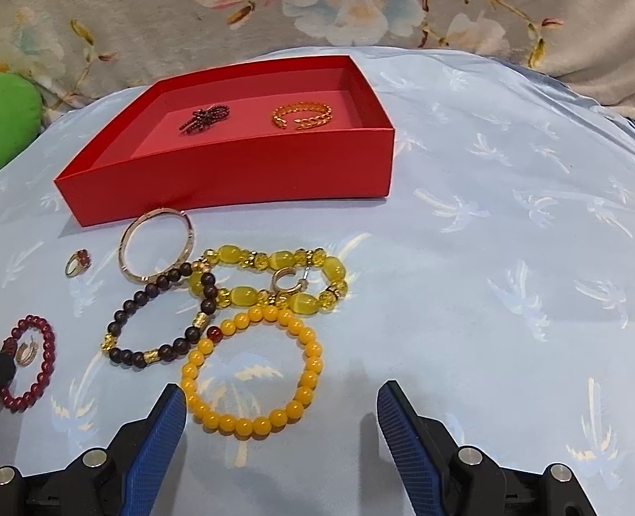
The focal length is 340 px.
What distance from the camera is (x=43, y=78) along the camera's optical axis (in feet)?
1.476

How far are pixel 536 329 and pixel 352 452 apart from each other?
11.2cm

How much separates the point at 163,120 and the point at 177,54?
235 mm

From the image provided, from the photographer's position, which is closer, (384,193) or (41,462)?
(41,462)

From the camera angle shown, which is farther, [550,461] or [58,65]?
[58,65]

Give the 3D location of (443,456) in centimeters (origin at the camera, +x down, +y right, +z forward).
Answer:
(4.9, 3.4, 7.2)

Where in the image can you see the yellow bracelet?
(253, 368)

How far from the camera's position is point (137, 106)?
308 mm

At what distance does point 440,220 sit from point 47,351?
25.2cm

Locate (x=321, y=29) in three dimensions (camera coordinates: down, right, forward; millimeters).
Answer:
(-382, 18, 472)

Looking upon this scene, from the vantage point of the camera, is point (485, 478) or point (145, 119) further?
point (145, 119)

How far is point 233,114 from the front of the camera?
0.348 m

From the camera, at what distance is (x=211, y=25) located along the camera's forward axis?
449mm

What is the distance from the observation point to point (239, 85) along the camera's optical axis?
1.214 ft

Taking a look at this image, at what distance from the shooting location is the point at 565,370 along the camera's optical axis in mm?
129

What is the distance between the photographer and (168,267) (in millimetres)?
188

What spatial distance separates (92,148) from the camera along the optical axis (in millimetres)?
236

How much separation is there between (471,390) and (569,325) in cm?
7.8
